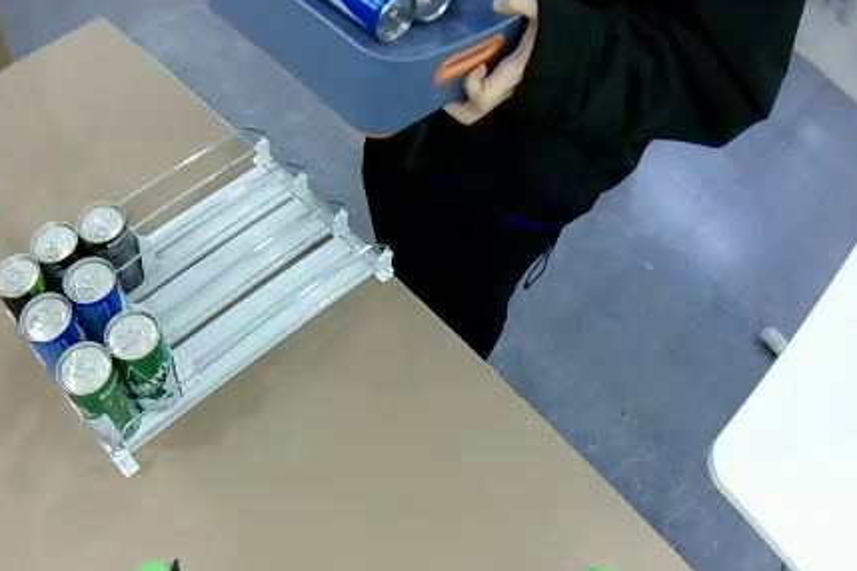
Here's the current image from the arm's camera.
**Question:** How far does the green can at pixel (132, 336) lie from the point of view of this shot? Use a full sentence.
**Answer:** The image puts the green can at pixel (132, 336) at a depth of 0.621 metres.

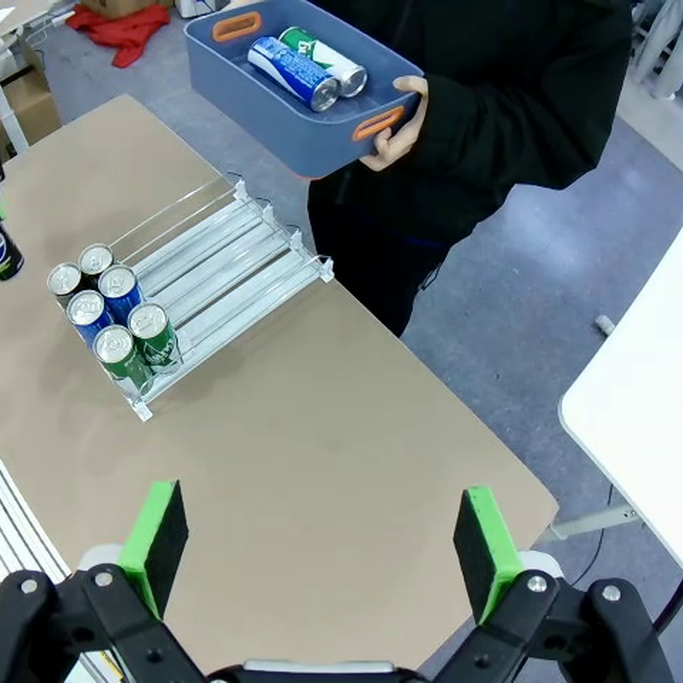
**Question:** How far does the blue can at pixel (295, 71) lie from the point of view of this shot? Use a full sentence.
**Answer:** The image puts the blue can at pixel (295, 71) at a depth of 0.578 metres.

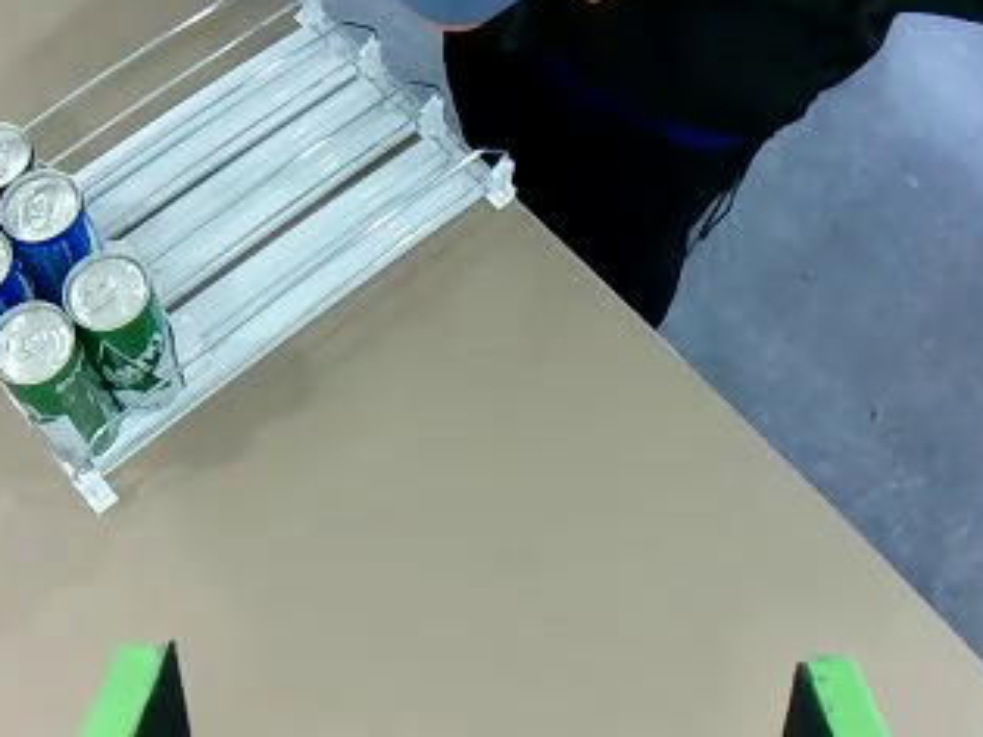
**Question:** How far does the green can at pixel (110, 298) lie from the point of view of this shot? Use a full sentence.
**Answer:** The image puts the green can at pixel (110, 298) at a depth of 0.620 metres.

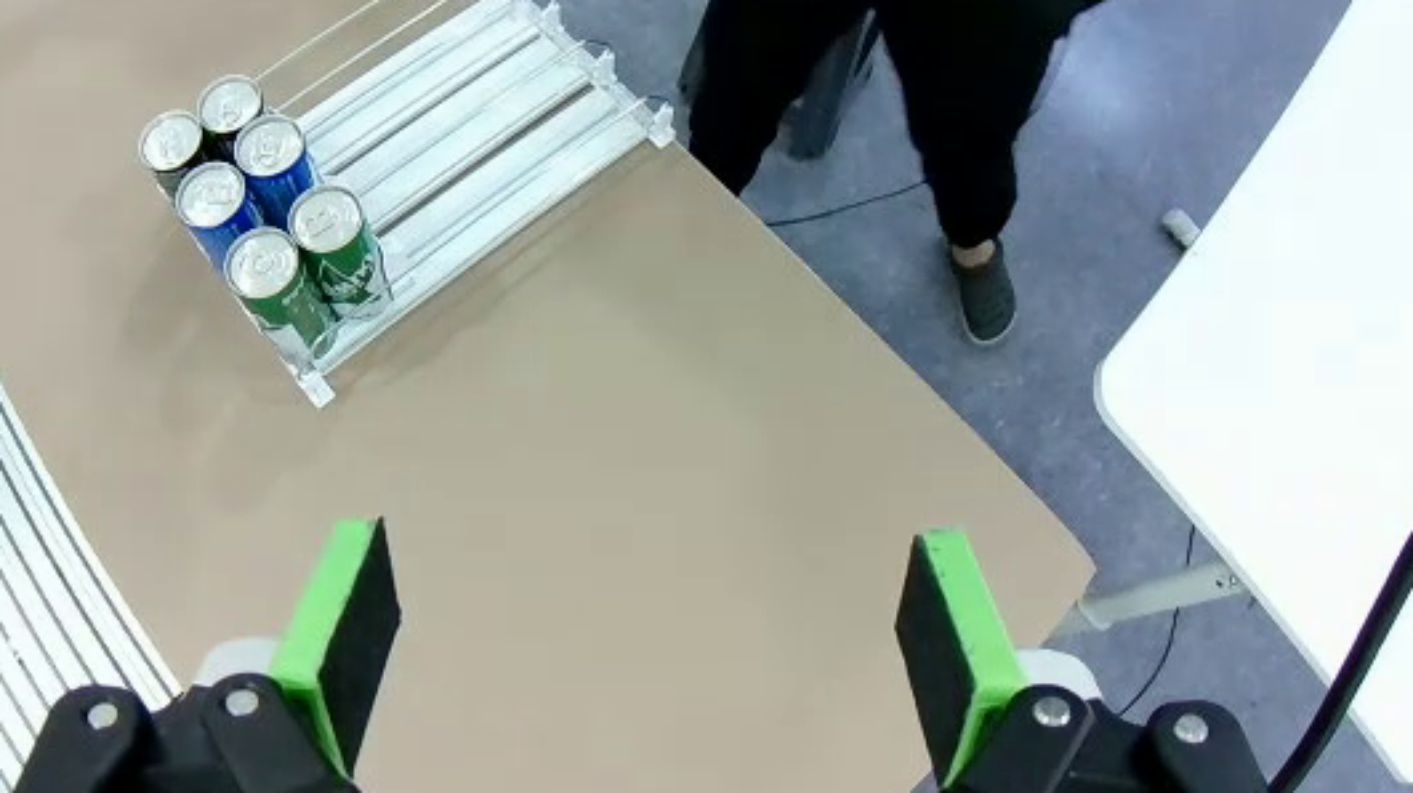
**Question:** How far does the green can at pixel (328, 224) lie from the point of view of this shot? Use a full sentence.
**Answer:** The image puts the green can at pixel (328, 224) at a depth of 0.619 metres.

